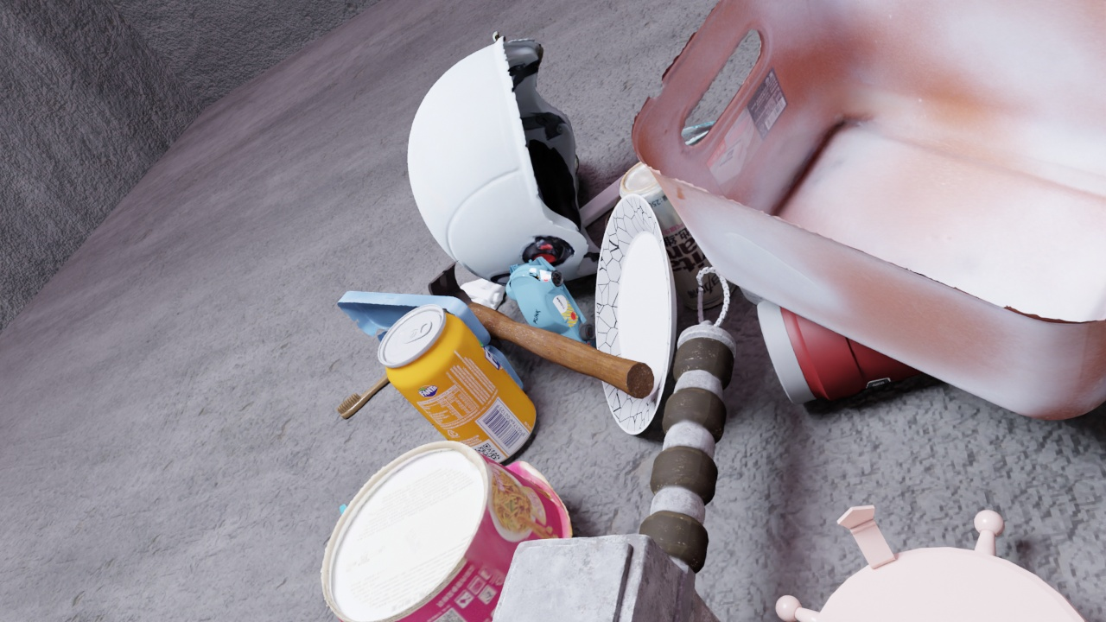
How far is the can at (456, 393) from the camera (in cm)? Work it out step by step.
Opposite edges: (398, 319), (518, 451)
Physical size parallel to the image plane: about 15.5 cm
Apparent size = sqrt((518 - 398)^2 + (451 - 319)^2) = 178 px
Focal length: about 790 px
Distance from the camera = focal length * physical size / apparent size = 790 * 15.5 / 178 = 68.8 cm
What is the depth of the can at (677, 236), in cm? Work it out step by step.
Opposite edges: (629, 168), (709, 308)
Physical size parallel to the image plane: about 13.8 cm
Apparent size = sqrt((709 - 629)^2 + (308 - 168)^2) = 161 px
Distance from the camera = focal length * physical size / apparent size = 790 * 13.8 / 161 = 67.7 cm
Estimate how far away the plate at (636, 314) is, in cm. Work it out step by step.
Opposite edges: (636, 194), (636, 434)
Physical size parallel to the image plane: about 19.2 cm
Apparent size = 434 - 194 = 240 px
Distance from the camera = focal length * physical size / apparent size = 790 * 19.2 / 240 = 63.2 cm
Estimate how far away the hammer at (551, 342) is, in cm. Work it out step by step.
Opposite edges: (433, 279), (652, 392)
Physical size parallel to the image plane: about 21.5 cm
Apparent size = sqrt((652 - 433)^2 + (392 - 279)^2) = 246 px
Distance from the camera = focal length * physical size / apparent size = 790 * 21.5 / 246 = 69.0 cm
